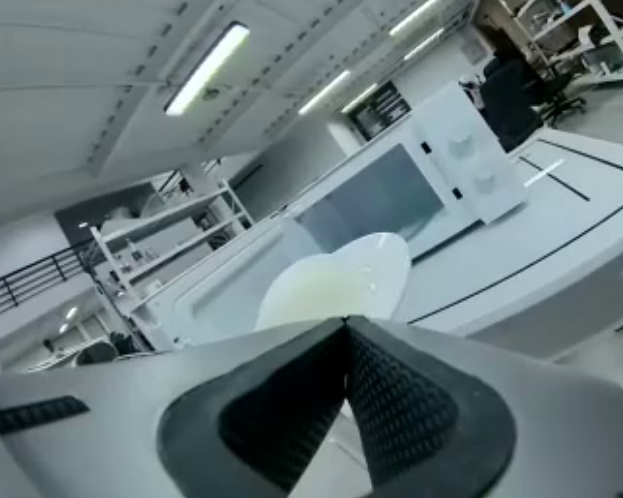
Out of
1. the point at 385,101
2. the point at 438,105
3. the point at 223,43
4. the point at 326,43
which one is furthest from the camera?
the point at 385,101

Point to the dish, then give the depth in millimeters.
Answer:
(337, 278), 207 millimeters

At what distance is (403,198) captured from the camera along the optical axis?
0.546 metres

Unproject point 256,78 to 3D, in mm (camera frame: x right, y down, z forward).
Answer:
(-841, -2355, 3661)

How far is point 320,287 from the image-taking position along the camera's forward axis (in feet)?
0.675

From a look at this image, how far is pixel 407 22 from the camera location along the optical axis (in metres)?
3.445

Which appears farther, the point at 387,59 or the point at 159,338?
the point at 387,59

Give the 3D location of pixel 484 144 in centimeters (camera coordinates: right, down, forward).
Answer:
(28.3, -16.1, 40.5)

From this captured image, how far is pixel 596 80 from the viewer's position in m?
2.044

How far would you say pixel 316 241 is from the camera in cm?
66.5

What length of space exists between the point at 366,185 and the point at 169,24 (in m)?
2.503

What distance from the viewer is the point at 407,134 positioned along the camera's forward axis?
475 millimetres

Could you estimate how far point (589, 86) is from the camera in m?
2.381

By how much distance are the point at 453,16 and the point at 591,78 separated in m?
2.299

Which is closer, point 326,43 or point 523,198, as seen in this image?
point 523,198

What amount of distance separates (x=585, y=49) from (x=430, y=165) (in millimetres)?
3361

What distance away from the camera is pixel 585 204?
1.012 feet

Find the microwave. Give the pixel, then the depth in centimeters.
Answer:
[405, 185], 53.0 centimeters

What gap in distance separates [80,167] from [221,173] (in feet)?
6.929
